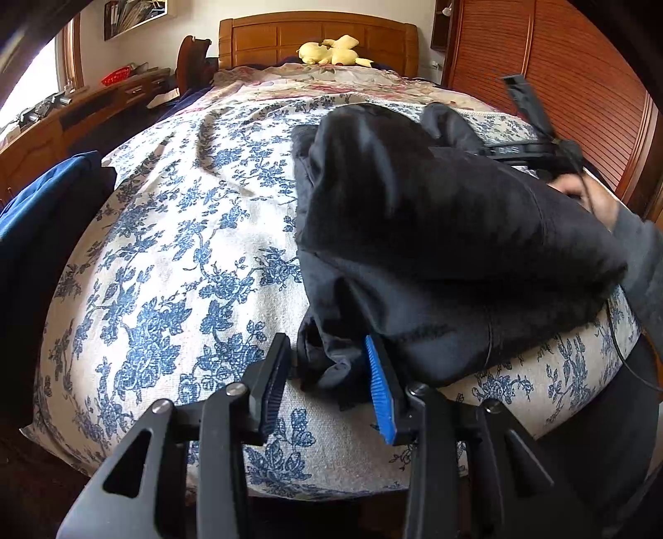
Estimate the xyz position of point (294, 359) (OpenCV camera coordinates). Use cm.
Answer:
(-1.6, 4.0, 11.7)

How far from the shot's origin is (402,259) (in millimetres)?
103

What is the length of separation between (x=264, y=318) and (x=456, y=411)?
0.339ft

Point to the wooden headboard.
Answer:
(314, 37)

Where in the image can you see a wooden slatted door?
(559, 95)

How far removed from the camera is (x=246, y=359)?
0.115m

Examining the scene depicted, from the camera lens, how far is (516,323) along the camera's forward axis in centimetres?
10.9

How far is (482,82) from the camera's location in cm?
94.8

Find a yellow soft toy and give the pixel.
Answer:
(331, 52)

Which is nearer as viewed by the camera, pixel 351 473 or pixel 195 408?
pixel 195 408

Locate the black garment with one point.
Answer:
(435, 231)

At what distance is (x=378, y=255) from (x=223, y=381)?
0.091 meters

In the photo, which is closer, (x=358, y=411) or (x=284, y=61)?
(x=358, y=411)

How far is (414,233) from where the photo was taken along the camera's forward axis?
0.095 meters

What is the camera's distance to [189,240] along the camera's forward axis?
18.8 cm

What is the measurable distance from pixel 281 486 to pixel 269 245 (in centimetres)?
15.8

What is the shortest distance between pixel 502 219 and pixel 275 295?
12.7 cm

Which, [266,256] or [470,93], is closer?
[266,256]

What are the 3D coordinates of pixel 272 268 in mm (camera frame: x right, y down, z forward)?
(-38, -5, 165)

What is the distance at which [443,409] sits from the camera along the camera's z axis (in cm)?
6.5

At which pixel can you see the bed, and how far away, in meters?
[174,257], 0.171 meters

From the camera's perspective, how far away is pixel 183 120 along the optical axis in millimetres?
522

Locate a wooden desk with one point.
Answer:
[62, 120]
